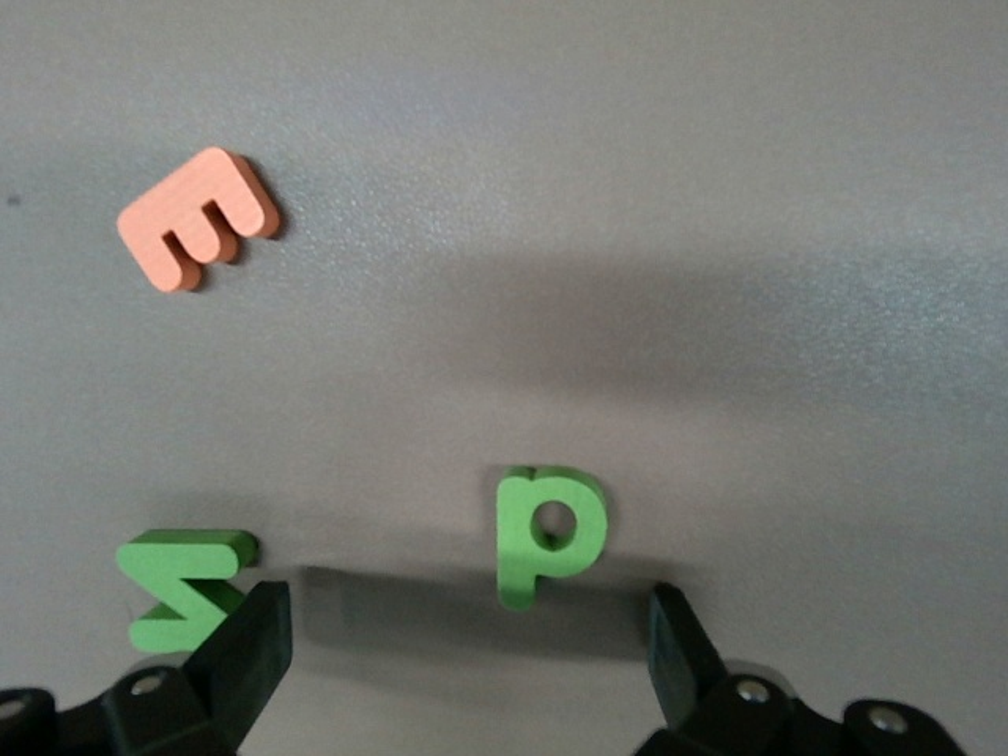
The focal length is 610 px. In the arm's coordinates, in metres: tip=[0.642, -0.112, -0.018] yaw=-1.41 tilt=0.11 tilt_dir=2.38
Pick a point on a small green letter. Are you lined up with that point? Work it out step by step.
Small green letter: pixel (529, 555)
Going straight down, the gripper lands at: (470, 615)
Offset right in the picture ≈ 0.018 m
Offset up in the picture ≈ 0.028 m
Picture right, in the arm's axes = (cos(yaw), sin(yaw)) = (cos(-1.41), sin(-1.41)) = (0.160, -0.987)
Picture up, in the arm's axes = (-sin(yaw), cos(yaw)) = (0.987, 0.160)
Move = offset right · picture right + offset up · picture up = 0.018 · (0.160, -0.987) + 0.028 · (0.987, 0.160) = (0.031, -0.013) m
New position = tip + move = (0.642, -0.112) + (0.031, -0.013) = (0.673, -0.125) m
Length of the move = √(0.031² + (-0.013)²) = 0.034 m
Lined up (within 0.02 m)? 0.034 ≥ 0.02, so no
